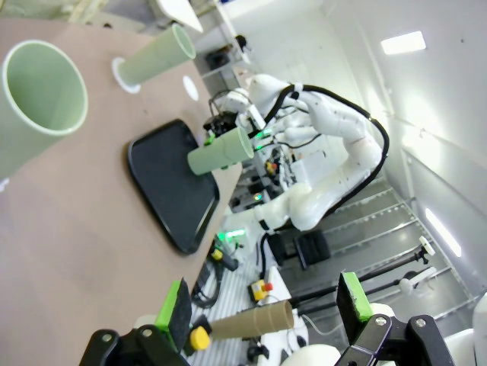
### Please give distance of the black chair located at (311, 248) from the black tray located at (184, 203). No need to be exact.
About 3223 mm

